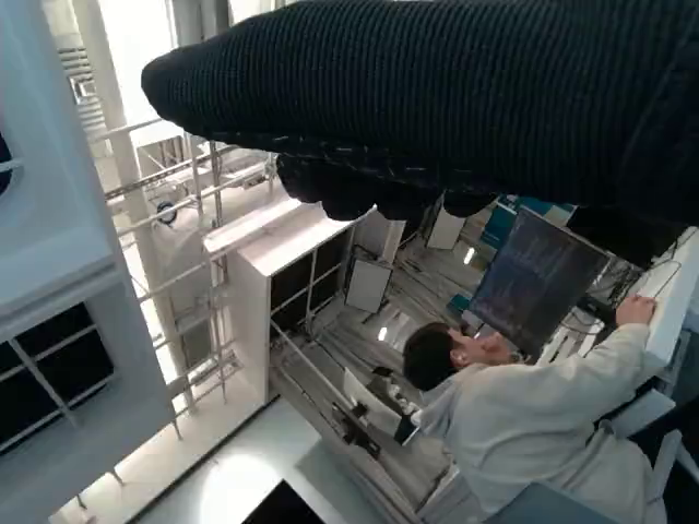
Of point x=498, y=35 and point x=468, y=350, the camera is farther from point x=468, y=350.
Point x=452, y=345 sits 1.260 metres from the camera.
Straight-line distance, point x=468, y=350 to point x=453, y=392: 0.169 metres.
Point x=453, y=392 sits 1.097 metres from the camera.
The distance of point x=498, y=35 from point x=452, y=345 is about 1.259 metres.
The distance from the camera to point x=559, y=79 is 0.061 metres.
